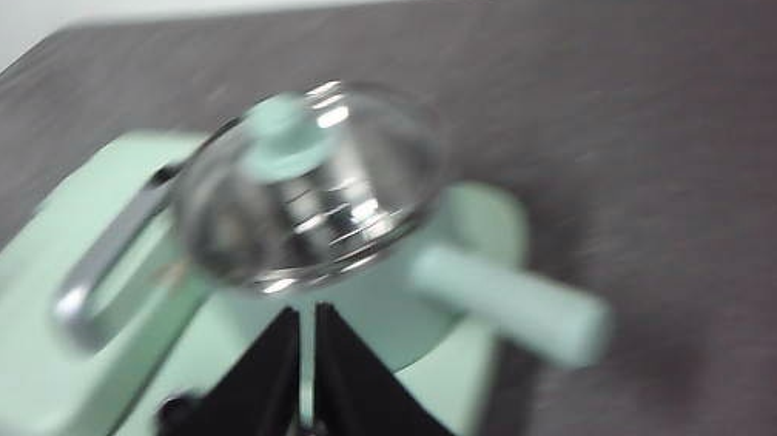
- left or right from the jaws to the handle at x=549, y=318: right
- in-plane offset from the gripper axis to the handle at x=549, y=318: right 101 mm and down 92 mm
